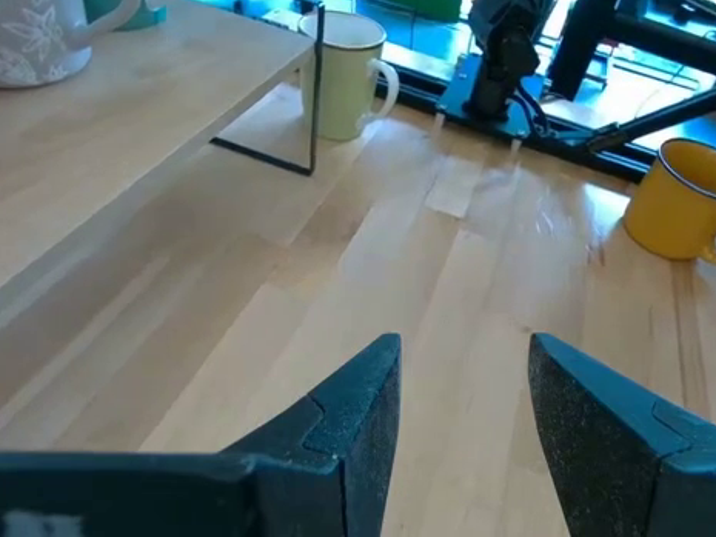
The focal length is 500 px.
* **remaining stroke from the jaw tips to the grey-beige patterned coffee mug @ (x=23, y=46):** 23.3 cm
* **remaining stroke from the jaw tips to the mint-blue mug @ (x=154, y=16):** 35.9 cm
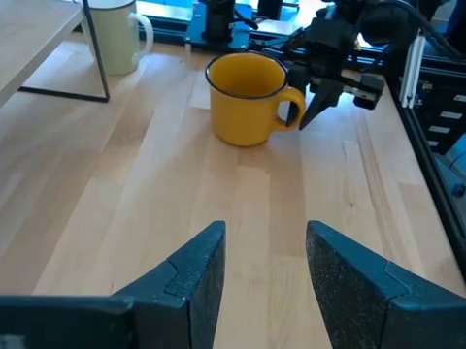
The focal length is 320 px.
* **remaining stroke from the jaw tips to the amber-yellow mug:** 40.5 cm
